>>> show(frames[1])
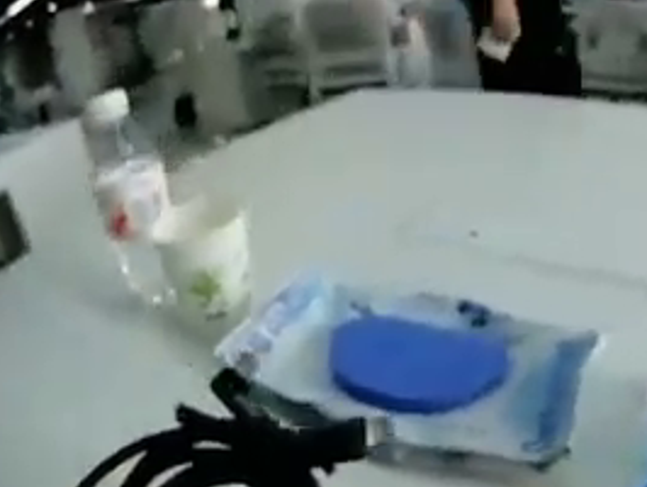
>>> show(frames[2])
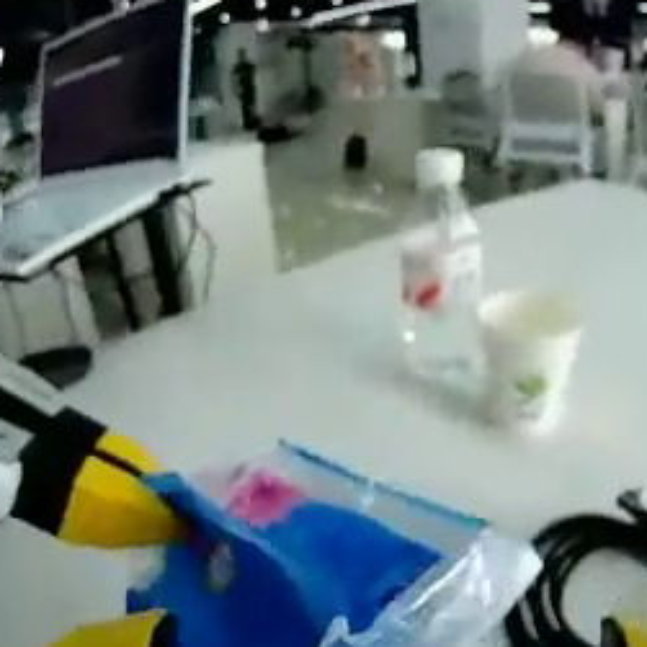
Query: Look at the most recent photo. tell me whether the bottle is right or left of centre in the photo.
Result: Right
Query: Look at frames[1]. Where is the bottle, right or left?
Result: Left
